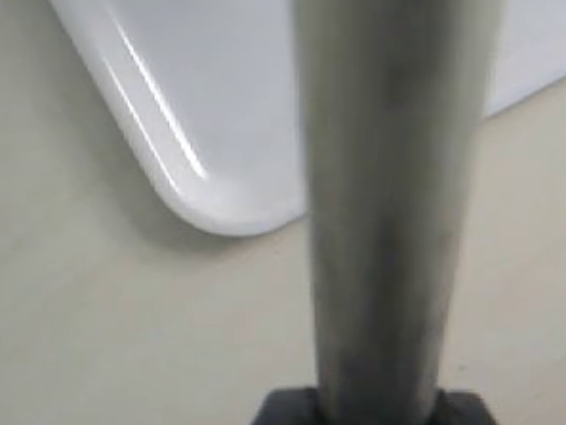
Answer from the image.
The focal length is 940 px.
### Which of these two is further from the camera: point (x=50, y=193), point (x=262, y=418)? Answer in a sentence.
Point (x=50, y=193) is the farther one.

### Point (x=149, y=50) from point (x=90, y=199), distance (cm)? Tell me briefly.
Roughly 5.4 cm in a straight line.

### Camera distance of point (x=2, y=330) (cm)? Tell me briefly.
Close to 32.3 cm.

### For this image, determine the depth of point (x=155, y=178). I need it in cm. Tell me briefly.
Around 32.0 cm.

### How far off is point (x=504, y=12) from whoever took this picture (cm)? Tell me briefly.
Looks like 32.4 cm.

### How much distance separates the camera from point (x=149, y=50) (cm)? Tell me briefly.
Close to 32.2 cm.

